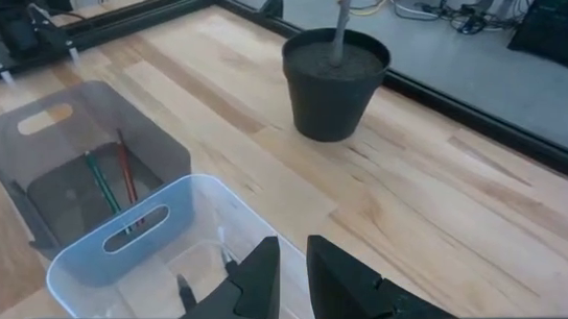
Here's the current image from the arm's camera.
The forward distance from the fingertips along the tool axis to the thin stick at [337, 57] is 31 centimeters.
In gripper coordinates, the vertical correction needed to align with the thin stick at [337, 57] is 6 centimeters up.
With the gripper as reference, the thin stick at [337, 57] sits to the right.
